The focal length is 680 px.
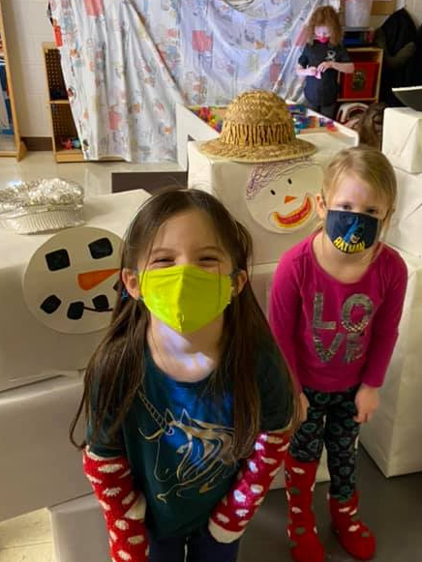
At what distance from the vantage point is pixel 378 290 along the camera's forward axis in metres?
1.34

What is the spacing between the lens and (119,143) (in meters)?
4.90

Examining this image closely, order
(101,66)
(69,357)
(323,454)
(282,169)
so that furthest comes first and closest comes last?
(101,66), (323,454), (282,169), (69,357)

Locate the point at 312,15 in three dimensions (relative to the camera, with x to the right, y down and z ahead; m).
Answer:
(0.70, -1.82, 4.75)

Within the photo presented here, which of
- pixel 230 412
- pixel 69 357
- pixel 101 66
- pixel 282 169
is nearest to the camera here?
pixel 230 412

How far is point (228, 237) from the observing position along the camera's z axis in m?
0.93

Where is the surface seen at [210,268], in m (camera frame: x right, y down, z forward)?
(0.00, -0.02, 0.91)

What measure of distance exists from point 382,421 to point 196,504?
83 centimetres

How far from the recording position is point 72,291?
3.71 ft

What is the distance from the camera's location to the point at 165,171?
4.58 meters

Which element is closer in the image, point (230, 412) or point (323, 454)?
point (230, 412)

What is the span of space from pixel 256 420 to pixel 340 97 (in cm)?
425

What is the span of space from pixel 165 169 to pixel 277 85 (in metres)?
1.04

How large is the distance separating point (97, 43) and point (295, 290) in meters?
3.81

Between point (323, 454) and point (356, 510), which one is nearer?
point (356, 510)

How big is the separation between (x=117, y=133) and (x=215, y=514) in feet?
13.4

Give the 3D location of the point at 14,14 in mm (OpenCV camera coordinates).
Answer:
(-1316, -1791, 4797)

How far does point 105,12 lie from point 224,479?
4212mm

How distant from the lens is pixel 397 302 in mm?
1357

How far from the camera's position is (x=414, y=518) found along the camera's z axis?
1.63 meters

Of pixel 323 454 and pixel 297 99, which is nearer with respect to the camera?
pixel 323 454

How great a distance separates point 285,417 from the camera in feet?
3.41

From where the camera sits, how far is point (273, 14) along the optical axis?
191 inches
